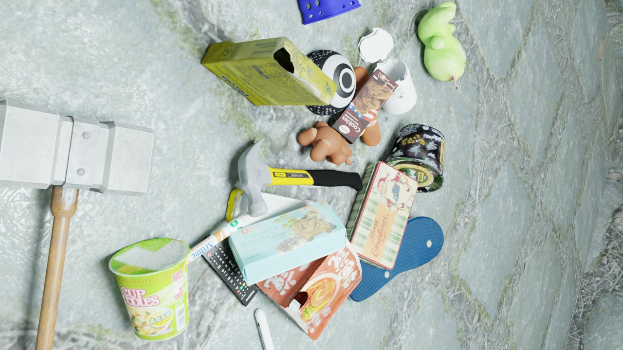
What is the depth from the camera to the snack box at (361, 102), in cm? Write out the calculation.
Opposite edges: (389, 77), (343, 137)
Real size parallel to the image plane ≈ 14.4 cm
Size in the image = √((389 - 343)² + (137 - 77)²) = 76 px
Focal length ≈ 450 px
Distance = focal length · real size / size in the image = 450 · 14.4 / 76 = 85.3 cm
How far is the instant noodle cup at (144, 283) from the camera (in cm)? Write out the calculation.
Opposite edges: (151, 238), (150, 340)
Real size parallel to the image plane ≈ 13.3 cm
Size in the image = √((151 - 150)² + (340 - 238)²) = 102 px
Distance = focal length · real size / size in the image = 450 · 13.3 / 102 = 58.7 cm
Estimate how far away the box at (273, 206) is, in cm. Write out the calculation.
Opposite edges: (230, 193), (310, 204)
Real size parallel to the image plane ≈ 13.9 cm
Size in the image = √((310 - 230)² + (204 - 193)²) = 81 px
Distance = focal length · real size / size in the image = 450 · 13.9 / 81 = 77.2 cm
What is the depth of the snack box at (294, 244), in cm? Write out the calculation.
Opposite edges: (236, 261), (340, 220)
Real size parallel to the image plane ≈ 17.7 cm
Size in the image = √((340 - 236)² + (261 - 220)²) = 112 px
Distance = focal length · real size / size in the image = 450 · 17.7 / 112 = 71.1 cm
